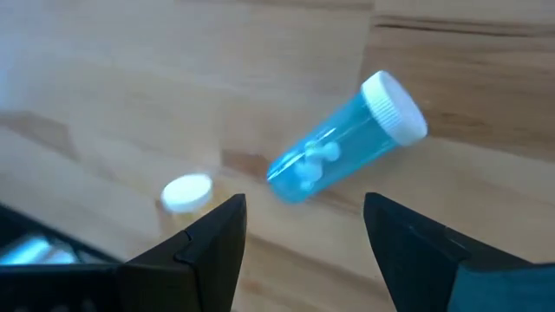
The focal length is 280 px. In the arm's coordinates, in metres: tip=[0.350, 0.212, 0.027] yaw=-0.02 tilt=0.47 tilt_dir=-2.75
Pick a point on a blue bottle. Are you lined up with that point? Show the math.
Blue bottle: pixel (342, 139)
Going straight down, the gripper lands at: (323, 181)
Offset right in the picture ≈ 0.007 m
Offset up in the picture ≈ 0.023 m
Picture right, in the arm's axes = (cos(yaw), sin(yaw)) = (cos(-0.02), sin(-0.02)) = (1.000, -0.020)
Picture up, in the arm's axes = (-sin(yaw), cos(yaw)) = (0.020, 1.000)
Move = offset right × picture right + offset up × picture up = 0.007 × (1.000, -0.020) + 0.023 × (0.020, 1.000) = (0.007, 0.023) m
Goal = tip + move = (0.350, 0.212) + (0.007, 0.023) = (0.357, 0.235) m
Length of the move = √(0.007² + 0.023²) = 0.024 m
Lined up (within 0.02 m)? 0.024 ≥ 0.02, so no
